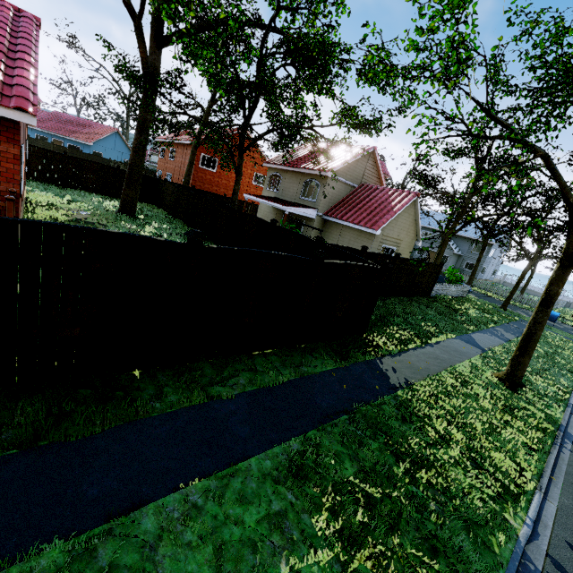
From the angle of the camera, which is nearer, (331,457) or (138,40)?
(331,457)

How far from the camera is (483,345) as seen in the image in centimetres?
1278

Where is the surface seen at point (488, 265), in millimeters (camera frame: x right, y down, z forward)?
(33385, -3479, 47375)

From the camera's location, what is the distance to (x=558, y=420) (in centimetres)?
800

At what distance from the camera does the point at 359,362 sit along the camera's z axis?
310 inches

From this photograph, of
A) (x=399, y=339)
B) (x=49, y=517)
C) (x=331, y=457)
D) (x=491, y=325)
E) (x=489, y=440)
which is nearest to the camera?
(x=49, y=517)

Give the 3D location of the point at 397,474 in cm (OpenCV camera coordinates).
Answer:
(174, 292, 446)

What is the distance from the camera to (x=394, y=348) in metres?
9.19

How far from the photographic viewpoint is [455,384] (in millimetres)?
8242

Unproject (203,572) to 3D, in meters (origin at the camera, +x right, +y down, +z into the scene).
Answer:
(-0.81, 2.78, 2.79)

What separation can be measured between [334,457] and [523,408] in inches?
265

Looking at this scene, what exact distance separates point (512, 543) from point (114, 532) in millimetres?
5267

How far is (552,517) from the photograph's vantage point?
479 centimetres

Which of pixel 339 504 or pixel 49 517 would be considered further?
pixel 339 504

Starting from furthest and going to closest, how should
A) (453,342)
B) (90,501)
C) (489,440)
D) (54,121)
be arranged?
(54,121), (453,342), (489,440), (90,501)

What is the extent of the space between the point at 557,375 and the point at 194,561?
14763 millimetres

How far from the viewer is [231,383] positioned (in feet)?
18.1

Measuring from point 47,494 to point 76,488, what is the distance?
0.25 m

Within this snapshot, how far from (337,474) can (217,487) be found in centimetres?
174

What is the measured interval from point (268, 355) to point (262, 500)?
132 inches

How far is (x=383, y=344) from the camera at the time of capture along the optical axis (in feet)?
31.0

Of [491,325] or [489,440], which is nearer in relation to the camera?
[489,440]

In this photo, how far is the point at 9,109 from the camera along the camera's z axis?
6.71 m
